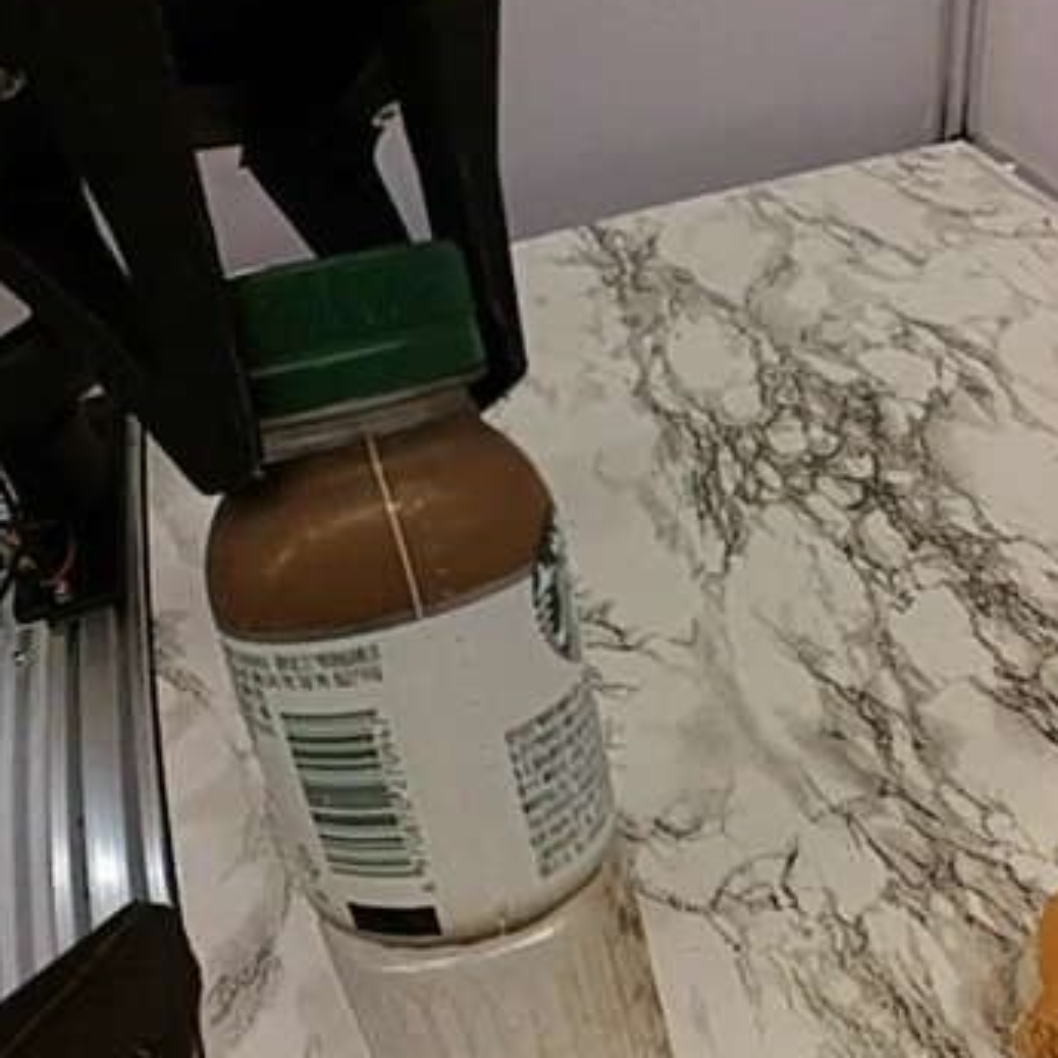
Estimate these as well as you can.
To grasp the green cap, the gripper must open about 1.8 centimeters.
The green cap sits 12.7 centimeters from the camera.
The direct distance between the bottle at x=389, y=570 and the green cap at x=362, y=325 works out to 3.0 centimeters.
